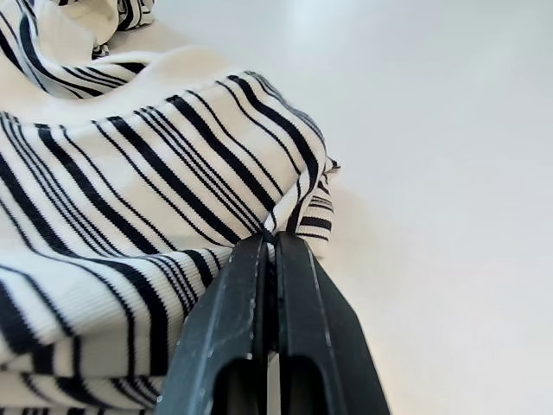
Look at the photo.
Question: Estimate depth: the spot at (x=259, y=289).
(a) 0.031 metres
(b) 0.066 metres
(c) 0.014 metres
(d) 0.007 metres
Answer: b

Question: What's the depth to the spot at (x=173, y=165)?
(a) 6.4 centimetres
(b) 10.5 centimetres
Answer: b

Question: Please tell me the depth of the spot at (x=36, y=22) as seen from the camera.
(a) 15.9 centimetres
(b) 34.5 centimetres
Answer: a

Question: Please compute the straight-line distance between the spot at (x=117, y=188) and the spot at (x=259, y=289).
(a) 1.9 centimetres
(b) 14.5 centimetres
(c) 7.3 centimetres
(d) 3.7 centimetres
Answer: c

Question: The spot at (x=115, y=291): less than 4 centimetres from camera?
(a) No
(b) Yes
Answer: a

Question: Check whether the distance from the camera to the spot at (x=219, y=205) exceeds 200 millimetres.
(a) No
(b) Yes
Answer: a

